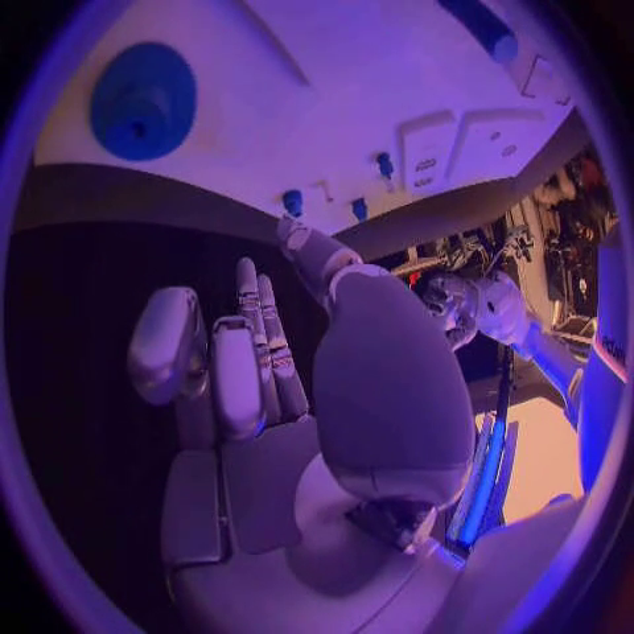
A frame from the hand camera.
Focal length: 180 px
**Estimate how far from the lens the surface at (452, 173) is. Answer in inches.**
6.3 in

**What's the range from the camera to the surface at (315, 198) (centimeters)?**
19.7 cm

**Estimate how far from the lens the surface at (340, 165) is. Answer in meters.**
0.149 m

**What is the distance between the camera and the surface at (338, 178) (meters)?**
0.170 m

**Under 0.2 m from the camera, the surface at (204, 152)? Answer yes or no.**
yes

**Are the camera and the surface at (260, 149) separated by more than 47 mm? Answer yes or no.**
yes

